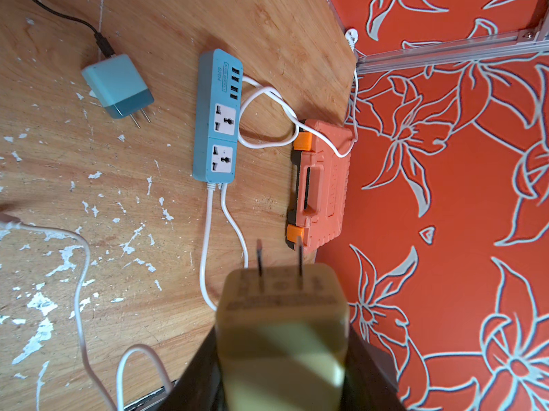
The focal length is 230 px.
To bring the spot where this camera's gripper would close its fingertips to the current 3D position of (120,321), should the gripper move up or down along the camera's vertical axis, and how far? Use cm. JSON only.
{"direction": "down", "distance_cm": 8.2}

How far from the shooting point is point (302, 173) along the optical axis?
0.473 m

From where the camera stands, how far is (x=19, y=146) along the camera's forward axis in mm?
198

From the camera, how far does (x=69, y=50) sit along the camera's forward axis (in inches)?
8.20

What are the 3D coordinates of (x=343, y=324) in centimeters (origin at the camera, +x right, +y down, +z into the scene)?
(2.1, 3.3, 6.9)

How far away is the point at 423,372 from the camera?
551 millimetres

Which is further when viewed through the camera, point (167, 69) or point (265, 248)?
point (265, 248)

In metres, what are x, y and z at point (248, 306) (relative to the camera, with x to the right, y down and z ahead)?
(-0.008, 0.028, 0.070)

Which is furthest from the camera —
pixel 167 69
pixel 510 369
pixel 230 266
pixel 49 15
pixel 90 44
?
pixel 510 369

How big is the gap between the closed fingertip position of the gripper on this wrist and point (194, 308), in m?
0.318

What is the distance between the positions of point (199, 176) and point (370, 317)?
584 mm

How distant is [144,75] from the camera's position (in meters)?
0.255

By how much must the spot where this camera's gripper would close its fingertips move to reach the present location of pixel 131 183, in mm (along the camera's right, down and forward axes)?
(-165, -71, 171)

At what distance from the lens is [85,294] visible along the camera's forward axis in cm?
25.4

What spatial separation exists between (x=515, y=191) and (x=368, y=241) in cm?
33.6

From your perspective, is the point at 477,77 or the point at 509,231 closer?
the point at 509,231

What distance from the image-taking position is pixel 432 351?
21.44 inches

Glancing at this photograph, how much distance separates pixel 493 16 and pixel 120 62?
0.728m

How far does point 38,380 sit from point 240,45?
0.438 m

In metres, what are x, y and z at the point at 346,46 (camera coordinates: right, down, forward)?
(0.194, -0.398, 0.599)

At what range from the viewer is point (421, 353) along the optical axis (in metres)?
0.557

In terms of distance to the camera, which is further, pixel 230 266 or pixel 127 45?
pixel 230 266

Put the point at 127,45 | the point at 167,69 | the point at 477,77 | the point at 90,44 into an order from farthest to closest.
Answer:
1. the point at 477,77
2. the point at 167,69
3. the point at 127,45
4. the point at 90,44

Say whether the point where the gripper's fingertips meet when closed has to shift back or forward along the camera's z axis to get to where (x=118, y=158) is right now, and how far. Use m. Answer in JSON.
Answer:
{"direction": "forward", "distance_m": 0.157}

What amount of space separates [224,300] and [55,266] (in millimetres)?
252

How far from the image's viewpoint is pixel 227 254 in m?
0.401

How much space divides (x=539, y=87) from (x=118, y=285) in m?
0.867
